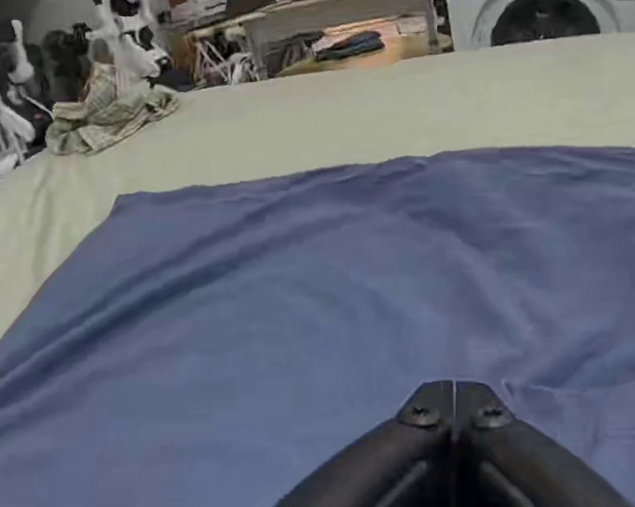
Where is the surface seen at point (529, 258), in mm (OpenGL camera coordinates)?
(144, -6, -298)

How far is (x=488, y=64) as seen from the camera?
30.92 inches

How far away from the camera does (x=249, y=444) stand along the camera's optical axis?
257 mm

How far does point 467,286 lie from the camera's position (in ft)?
0.997

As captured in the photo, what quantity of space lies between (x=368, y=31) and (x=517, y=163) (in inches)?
77.81

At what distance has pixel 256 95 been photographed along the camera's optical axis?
103.6cm

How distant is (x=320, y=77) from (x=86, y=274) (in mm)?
764

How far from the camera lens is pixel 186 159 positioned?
0.748 m

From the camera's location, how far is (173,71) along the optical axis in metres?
3.771

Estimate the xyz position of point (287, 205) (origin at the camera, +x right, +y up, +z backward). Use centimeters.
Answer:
(-3.1, 4.8, -47.2)

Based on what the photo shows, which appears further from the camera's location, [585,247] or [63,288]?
[63,288]

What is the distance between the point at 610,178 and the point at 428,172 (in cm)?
16.3

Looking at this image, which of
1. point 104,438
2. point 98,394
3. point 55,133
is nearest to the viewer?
point 104,438

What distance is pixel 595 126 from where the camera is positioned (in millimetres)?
447

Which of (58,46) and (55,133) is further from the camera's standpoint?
(58,46)

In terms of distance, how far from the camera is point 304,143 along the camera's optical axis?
652 mm

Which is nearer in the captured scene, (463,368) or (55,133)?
(463,368)

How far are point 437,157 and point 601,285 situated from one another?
0.211m

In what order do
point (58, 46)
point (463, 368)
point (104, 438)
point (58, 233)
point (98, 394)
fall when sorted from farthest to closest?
point (58, 46), point (58, 233), point (98, 394), point (104, 438), point (463, 368)

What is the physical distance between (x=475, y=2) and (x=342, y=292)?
1.223 metres

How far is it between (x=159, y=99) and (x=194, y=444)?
1.001 meters

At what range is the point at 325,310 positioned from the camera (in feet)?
1.082

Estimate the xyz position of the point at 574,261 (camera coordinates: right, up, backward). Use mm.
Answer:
(169, -9, -278)
